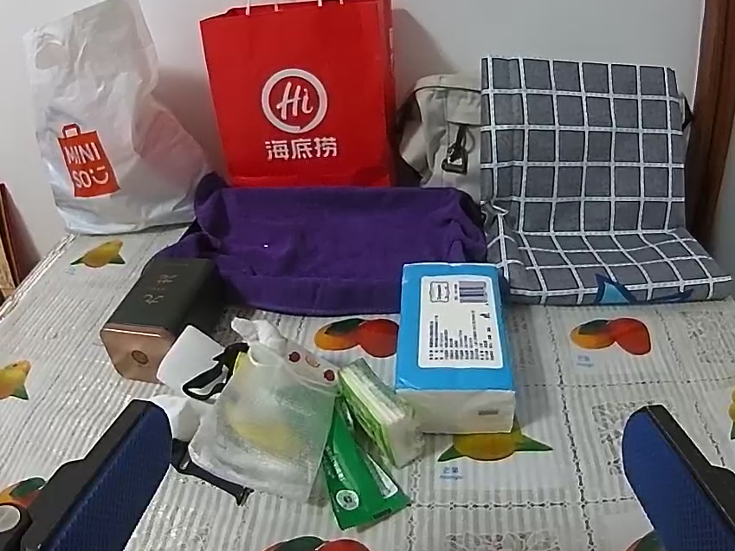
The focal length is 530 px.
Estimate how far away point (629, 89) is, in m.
0.602
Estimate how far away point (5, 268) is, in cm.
87.6
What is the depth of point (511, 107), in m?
0.592
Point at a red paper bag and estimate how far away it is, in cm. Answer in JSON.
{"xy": [302, 87], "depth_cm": 63.8}
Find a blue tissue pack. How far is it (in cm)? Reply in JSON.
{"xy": [456, 385], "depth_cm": 38.0}
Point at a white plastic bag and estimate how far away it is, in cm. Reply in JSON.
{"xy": [125, 166], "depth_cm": 61.2}
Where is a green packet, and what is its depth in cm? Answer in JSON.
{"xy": [365, 495], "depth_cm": 35.4}
